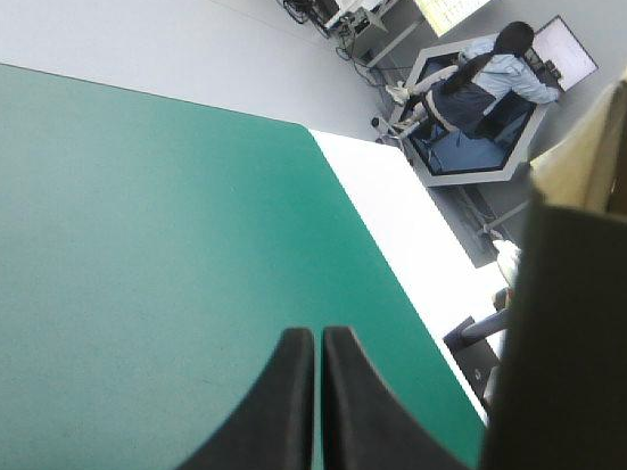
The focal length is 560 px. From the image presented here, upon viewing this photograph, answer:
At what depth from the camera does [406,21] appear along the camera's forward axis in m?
4.430

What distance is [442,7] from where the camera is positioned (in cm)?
407.4

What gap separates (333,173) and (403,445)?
2.796 feet

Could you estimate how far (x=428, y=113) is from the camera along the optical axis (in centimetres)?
417.3

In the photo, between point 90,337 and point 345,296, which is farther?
point 345,296

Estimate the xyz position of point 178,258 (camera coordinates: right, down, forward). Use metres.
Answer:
(-0.132, 0.023, 0.552)

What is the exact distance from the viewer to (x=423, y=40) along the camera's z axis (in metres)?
4.361

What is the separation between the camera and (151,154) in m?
0.607

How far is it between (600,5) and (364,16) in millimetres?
1620

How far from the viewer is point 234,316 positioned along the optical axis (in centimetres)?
56.7

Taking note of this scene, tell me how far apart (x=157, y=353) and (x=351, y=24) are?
424.8 centimetres

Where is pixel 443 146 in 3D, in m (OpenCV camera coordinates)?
(0.983, -0.675, 4.248)

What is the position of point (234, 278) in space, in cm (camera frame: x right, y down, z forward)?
(-8.3, 4.6, 59.9)

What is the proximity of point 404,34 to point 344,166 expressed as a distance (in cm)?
364.6

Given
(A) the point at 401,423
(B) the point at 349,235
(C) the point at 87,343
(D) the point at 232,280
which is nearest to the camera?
(A) the point at 401,423

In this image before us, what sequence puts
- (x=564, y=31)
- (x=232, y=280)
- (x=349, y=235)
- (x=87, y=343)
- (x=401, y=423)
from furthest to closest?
1. (x=564, y=31)
2. (x=349, y=235)
3. (x=232, y=280)
4. (x=87, y=343)
5. (x=401, y=423)

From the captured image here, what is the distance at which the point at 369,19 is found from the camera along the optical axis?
4.296 m

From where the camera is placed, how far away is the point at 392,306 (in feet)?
2.680

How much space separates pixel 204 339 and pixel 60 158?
21.0 centimetres

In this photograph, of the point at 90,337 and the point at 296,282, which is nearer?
the point at 90,337

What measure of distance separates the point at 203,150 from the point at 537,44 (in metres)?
3.683

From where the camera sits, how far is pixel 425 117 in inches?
166.72

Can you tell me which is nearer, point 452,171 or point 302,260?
point 302,260
